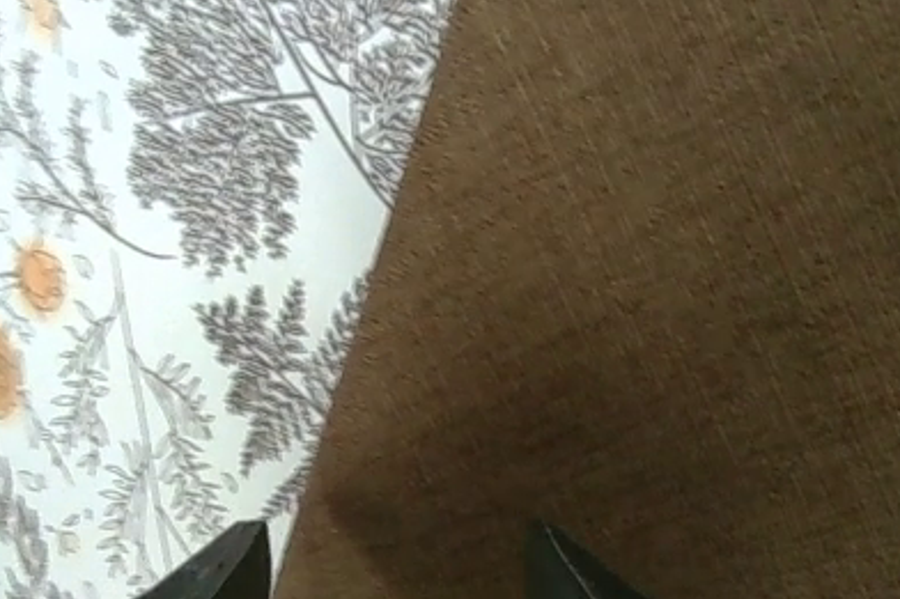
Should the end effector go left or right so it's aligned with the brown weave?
right
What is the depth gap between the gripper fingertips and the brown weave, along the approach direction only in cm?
around 2.1 centimetres
